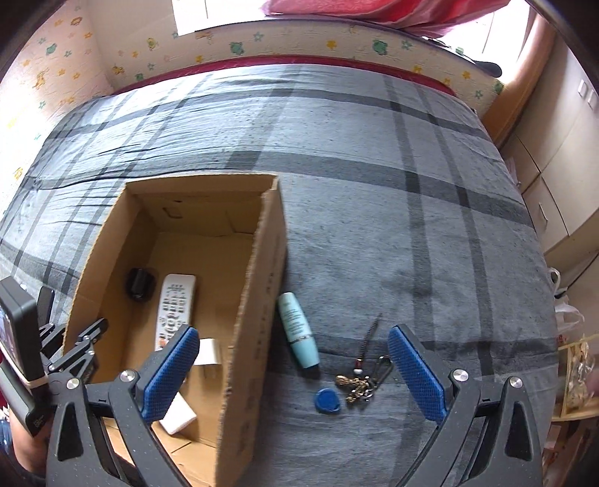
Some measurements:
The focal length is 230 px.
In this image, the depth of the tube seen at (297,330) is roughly 24.0 cm.
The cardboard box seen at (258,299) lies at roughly 18.7 cm from the camera.
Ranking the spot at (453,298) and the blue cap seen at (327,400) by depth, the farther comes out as the spot at (453,298).
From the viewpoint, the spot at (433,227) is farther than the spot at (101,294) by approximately 11.3 cm.
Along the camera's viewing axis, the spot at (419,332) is 25.0 cm out.
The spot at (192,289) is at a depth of 25.8 cm.
